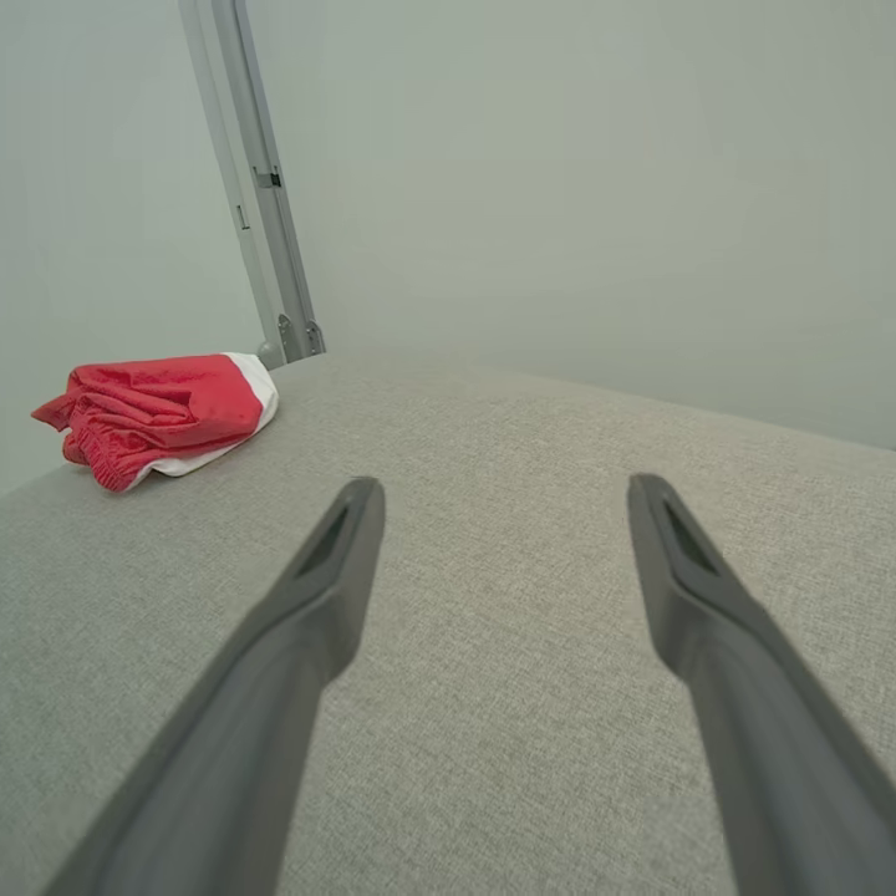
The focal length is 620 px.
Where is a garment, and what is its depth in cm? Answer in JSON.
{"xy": [154, 415], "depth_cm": 44.5}
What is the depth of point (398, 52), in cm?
80.6
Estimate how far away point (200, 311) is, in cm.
93.7
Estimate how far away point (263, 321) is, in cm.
103.9
